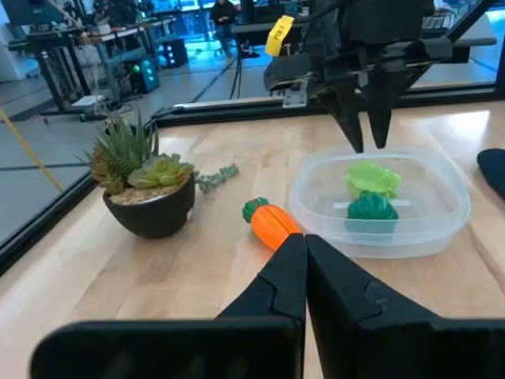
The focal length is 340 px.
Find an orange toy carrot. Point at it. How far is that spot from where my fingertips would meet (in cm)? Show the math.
Where the fingertips would meet: pixel (307, 252), depth ≈ 11.0 cm
Orange toy carrot: pixel (271, 222), depth ≈ 34.0 cm
Ahead = object depth − fingertip depth = 34.0 − 11.0 = 23.0 cm
Right of the fingertips ≈ -1.4 cm
Down from the fingertips ≈ 1.0 cm
Straight-line distance = √(ahead² + right² + down²) = √(23.0² + (-1.4)² + 1.0²) = 23.1 cm
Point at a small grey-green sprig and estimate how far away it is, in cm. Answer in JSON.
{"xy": [208, 182], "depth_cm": 48.1}
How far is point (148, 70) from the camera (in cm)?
449.1
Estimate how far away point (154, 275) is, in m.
0.341
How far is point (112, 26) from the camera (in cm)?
415.6
